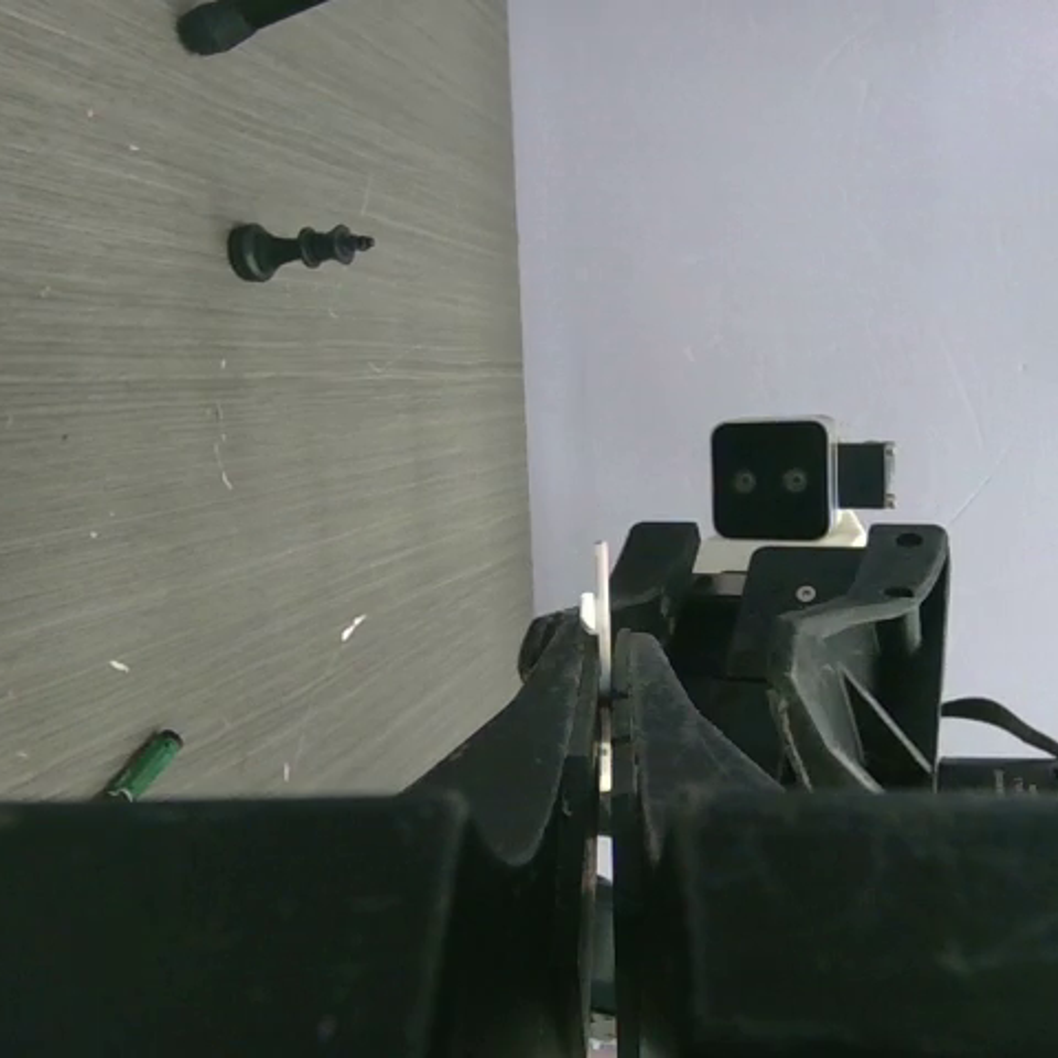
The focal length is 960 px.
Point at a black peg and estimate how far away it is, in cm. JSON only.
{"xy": [296, 247], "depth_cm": 41.9}
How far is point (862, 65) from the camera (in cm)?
70.0
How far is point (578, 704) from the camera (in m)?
0.11
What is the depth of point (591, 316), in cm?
77.4
